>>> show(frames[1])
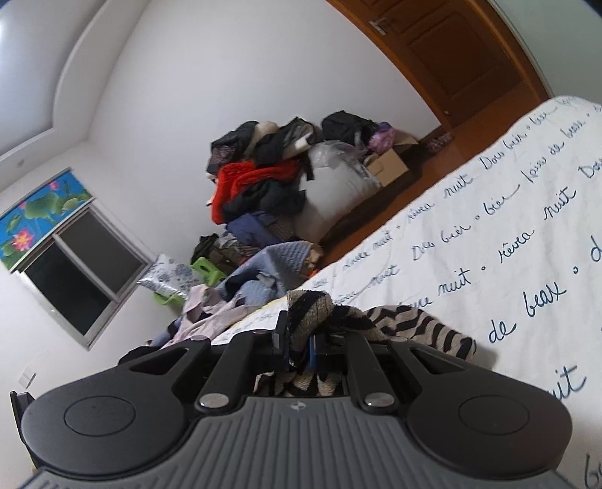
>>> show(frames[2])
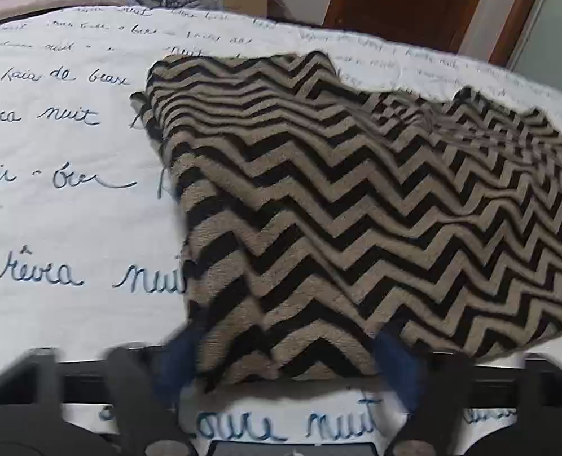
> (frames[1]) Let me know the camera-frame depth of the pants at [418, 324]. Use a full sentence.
The pants at [418, 324] appear at a camera distance of 0.21 m.
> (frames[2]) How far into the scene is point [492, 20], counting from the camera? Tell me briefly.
From the lens, point [492, 20] is about 2.06 m away.
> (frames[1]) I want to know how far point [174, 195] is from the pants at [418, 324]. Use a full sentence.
The pants at [418, 324] lie at a distance from point [174, 195] of about 2.78 m.
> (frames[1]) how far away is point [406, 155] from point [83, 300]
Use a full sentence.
A string stretched from point [83, 300] to point [406, 155] would measure 2.82 m.
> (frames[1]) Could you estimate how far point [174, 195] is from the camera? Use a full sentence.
From the look of it, point [174, 195] is 2.55 m from the camera.
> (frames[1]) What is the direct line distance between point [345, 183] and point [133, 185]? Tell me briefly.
Point [345, 183] and point [133, 185] are 2.30 m apart.
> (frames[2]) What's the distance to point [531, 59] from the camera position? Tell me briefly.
Along the camera's viewing axis, point [531, 59] is 1.19 m out.
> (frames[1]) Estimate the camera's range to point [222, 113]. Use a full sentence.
Seen from the camera, point [222, 113] lies at a depth of 2.02 m.
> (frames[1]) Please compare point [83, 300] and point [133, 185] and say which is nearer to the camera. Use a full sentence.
Looking at point [83, 300] and point [133, 185], what sits nearer the lens is point [83, 300].
